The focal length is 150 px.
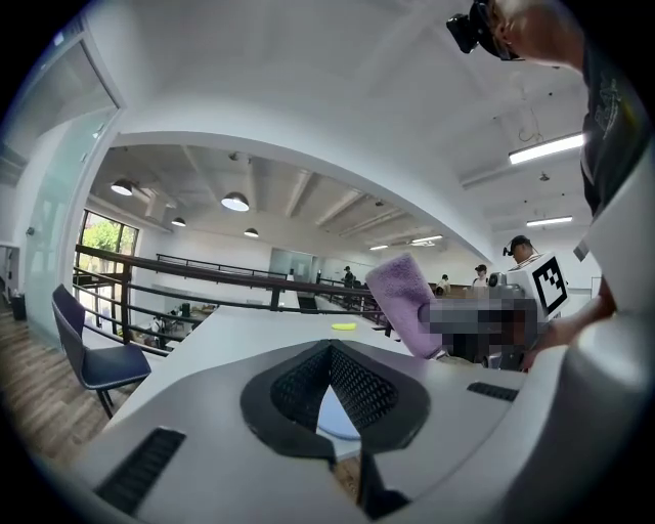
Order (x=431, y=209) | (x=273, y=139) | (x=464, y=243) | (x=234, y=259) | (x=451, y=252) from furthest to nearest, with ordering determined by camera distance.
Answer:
(x=234, y=259), (x=451, y=252), (x=464, y=243), (x=431, y=209), (x=273, y=139)

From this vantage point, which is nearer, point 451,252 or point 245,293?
point 451,252

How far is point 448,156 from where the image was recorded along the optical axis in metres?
2.07

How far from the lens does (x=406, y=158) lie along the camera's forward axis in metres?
1.92

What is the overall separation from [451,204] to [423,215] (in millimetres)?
1068

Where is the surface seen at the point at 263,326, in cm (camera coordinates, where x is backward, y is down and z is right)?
(-76.8, 33.6, -34.2)

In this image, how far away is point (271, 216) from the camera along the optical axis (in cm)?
609.9

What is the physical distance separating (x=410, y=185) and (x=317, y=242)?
16.858 ft

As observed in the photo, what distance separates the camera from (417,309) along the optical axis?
158mm

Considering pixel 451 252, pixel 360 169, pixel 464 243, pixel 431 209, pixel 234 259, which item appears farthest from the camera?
pixel 234 259

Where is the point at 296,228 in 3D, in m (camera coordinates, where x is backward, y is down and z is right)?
(-6.455, -1.556, -1.311)

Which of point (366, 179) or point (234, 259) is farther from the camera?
point (234, 259)

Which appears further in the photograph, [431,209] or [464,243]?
[464,243]

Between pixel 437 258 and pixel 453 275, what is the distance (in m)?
0.94

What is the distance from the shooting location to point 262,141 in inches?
45.26

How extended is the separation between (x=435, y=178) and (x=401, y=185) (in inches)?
44.47

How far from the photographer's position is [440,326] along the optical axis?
0.13 meters

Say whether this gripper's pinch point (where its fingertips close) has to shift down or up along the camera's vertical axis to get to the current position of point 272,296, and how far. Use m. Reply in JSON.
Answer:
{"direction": "down", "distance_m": 0.199}

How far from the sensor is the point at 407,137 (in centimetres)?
192.8

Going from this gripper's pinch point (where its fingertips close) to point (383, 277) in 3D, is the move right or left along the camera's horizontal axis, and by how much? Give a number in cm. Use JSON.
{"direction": "right", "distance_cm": 5.9}

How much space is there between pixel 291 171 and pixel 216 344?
14.539 feet

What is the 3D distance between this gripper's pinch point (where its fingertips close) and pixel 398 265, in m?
0.11

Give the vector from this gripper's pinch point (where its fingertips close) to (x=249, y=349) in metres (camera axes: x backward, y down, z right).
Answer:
(-0.399, 0.269, -0.303)

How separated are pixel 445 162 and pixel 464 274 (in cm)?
389.6

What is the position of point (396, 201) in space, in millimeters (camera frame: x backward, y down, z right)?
(-1878, -856, 931)

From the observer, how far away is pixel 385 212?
5095 millimetres

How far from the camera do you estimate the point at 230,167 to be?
3.40 meters
